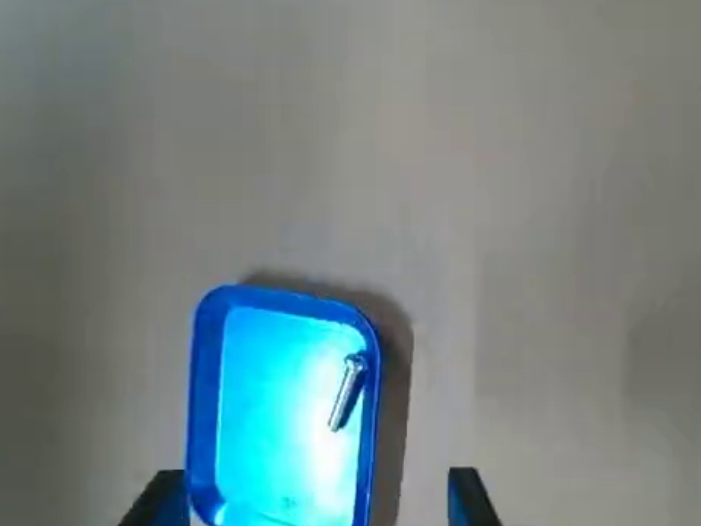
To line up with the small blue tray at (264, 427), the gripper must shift left.
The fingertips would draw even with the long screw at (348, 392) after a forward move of 7 centimeters.
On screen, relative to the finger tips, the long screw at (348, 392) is higher.
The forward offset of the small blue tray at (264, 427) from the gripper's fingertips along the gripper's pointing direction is 9 centimeters.
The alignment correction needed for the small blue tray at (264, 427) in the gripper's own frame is 3 centimeters left and 2 centimeters down.
